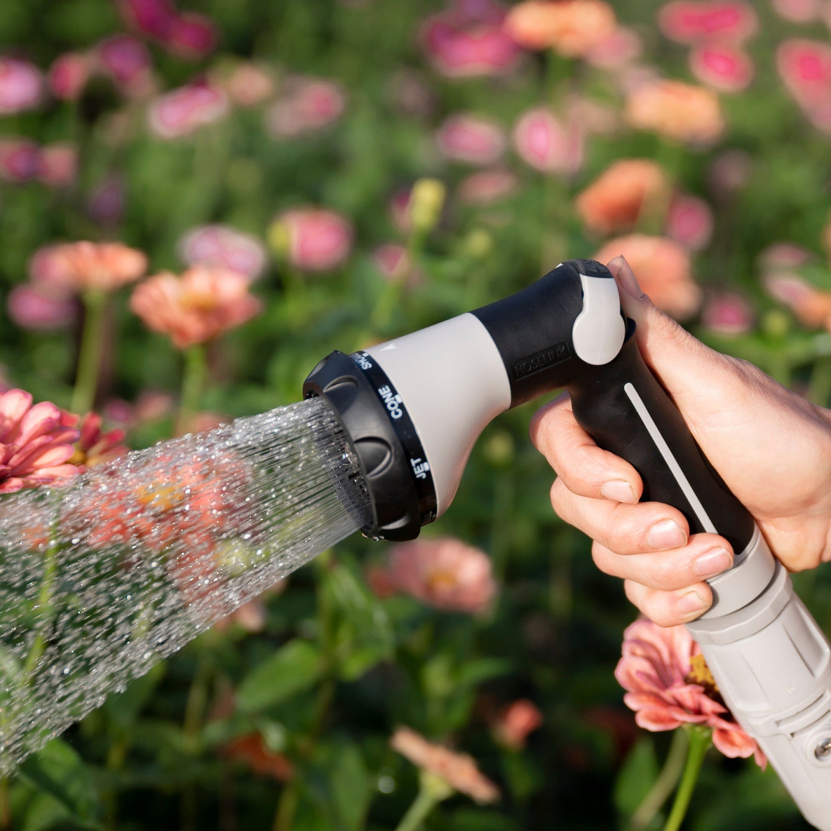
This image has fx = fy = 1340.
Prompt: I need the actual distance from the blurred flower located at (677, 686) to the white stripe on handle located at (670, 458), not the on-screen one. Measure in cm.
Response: ~10.0 centimeters

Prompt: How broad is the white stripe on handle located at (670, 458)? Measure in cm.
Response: ~0.4 centimeters

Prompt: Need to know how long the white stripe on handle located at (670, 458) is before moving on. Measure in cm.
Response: ~7.2 centimeters

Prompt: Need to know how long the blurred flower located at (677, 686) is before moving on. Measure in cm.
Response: ~8.3 centimeters

